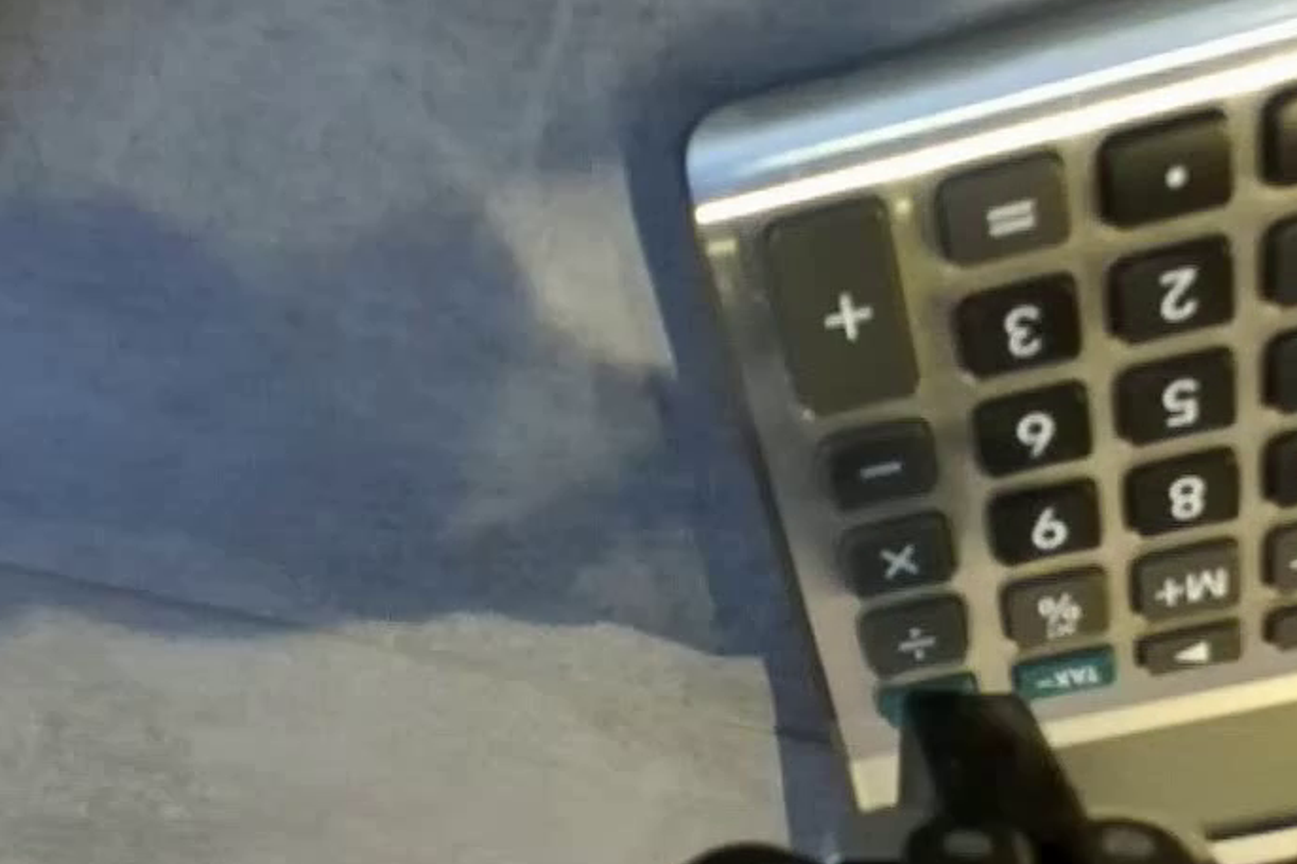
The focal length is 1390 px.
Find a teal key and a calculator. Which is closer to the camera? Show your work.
Teal key: at (1065, 673), depth: about 18.8 cm
Calculator: at (1167, 258), depth: about 15.1 cm
Comparison: 15.1 < 18.8
Answer: calculator
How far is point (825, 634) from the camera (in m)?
0.186
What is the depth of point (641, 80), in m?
0.149
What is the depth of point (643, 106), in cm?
15.1
